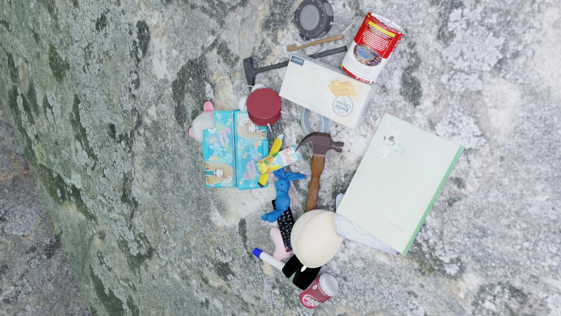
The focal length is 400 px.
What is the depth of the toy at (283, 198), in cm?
108.6
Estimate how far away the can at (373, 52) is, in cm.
83.2
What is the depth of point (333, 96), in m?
0.893
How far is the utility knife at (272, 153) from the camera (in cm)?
111.4
